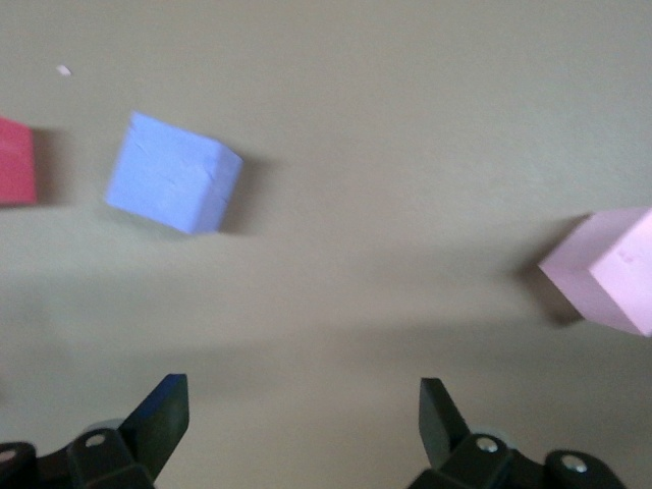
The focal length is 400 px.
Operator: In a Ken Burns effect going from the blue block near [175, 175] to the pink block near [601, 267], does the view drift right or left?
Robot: right
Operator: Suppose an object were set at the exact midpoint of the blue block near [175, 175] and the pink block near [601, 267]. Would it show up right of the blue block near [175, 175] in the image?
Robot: yes
